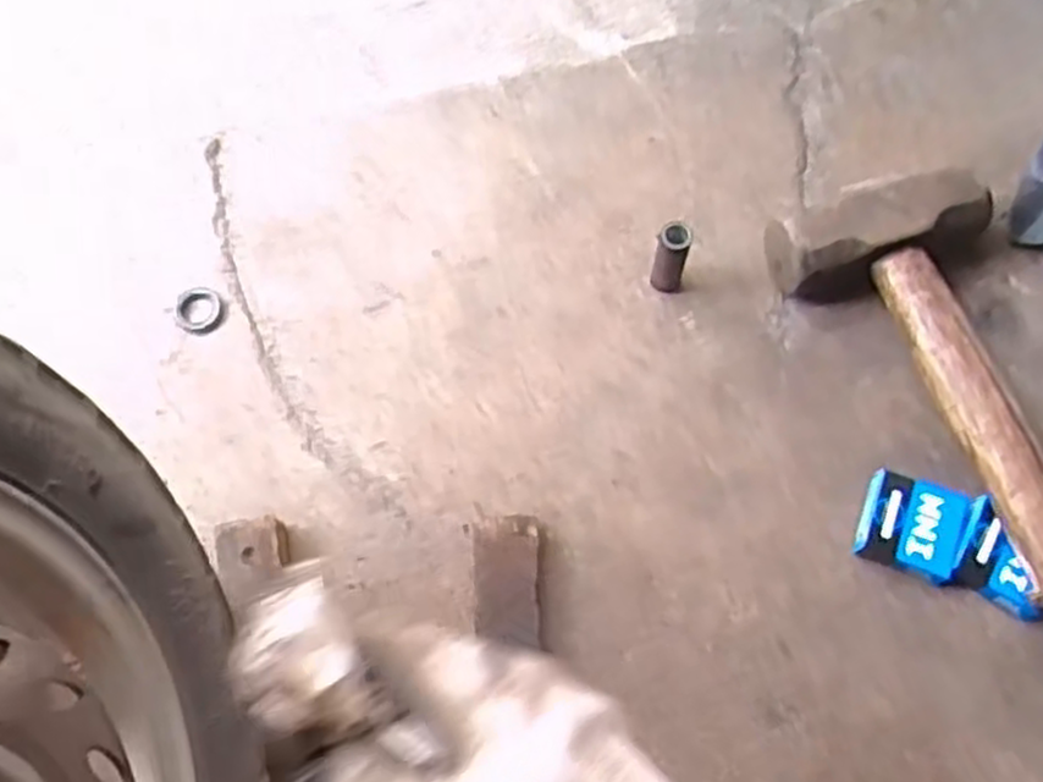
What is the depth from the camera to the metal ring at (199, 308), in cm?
55.5
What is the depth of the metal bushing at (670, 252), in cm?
53.6
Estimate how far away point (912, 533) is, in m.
0.485
